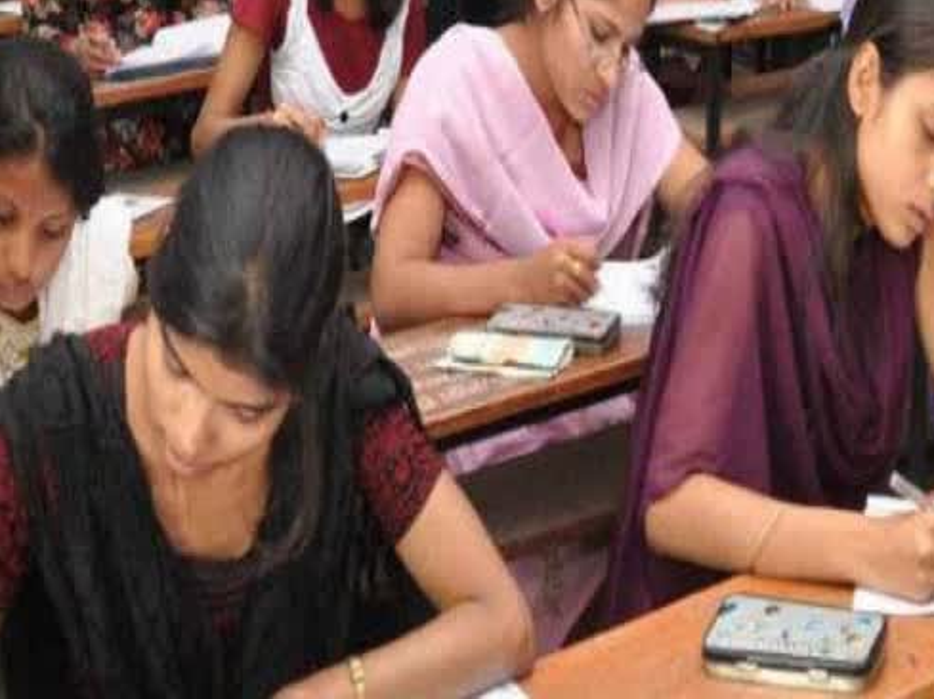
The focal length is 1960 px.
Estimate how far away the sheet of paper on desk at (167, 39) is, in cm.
397.3
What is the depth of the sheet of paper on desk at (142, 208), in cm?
322.7
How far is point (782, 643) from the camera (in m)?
1.59
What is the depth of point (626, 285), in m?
2.54
